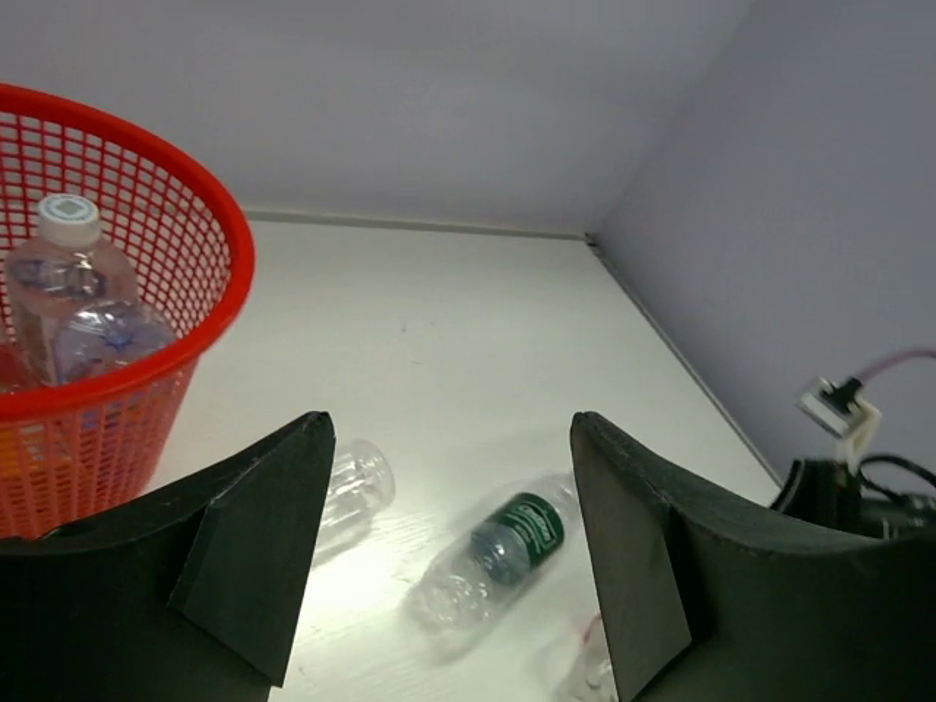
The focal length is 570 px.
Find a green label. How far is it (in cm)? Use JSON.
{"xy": [528, 515], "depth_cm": 49.1}
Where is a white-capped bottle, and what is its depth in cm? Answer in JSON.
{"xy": [66, 269], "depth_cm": 33.8}
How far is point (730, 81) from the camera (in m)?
0.86
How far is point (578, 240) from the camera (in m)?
1.04
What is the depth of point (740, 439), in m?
0.83
